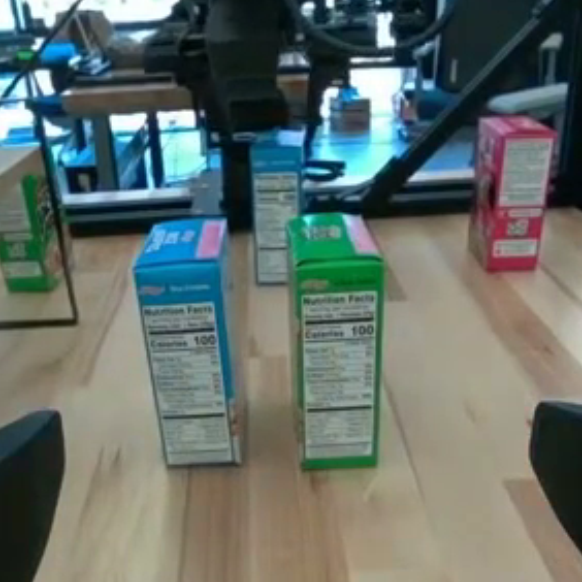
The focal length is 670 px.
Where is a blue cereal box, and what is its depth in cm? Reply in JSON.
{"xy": [182, 263], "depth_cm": 33.6}
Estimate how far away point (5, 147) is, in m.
0.499
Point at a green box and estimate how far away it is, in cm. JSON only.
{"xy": [335, 252], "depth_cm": 33.3}
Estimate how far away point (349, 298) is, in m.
0.331
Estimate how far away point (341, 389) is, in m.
0.356
